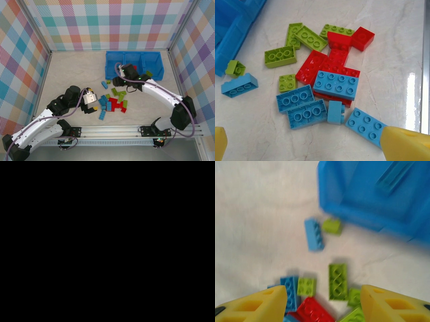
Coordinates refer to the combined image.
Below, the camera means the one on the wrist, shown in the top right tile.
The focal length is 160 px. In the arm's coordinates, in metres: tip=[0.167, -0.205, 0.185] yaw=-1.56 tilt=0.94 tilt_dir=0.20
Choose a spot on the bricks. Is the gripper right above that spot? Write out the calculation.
Bricks: pixel (335, 85)
Spot straight below the gripper: (330, 146)
Gap right in the picture ≈ 0.020 m
Gap up in the picture ≈ 0.083 m
Picture right, in the arm's axes = (cos(yaw), sin(yaw)) = (cos(-1.56), sin(-1.56)) = (0.011, -1.000)
Picture up, in the arm's axes = (-sin(yaw), cos(yaw)) = (1.000, 0.011)
Move = gap right × picture right + gap up × picture up = 0.020 × (0.011, -1.000) + 0.083 × (1.000, 0.011) = (0.083, -0.019) m
Goal = tip + move = (0.167, -0.205) + (0.083, -0.019) = (0.250, -0.224) m
Distance to move = √(0.083² + (-0.019)²) = 0.085 m
Lined up (within 0.02 m)? 0.085 ≥ 0.02, so no
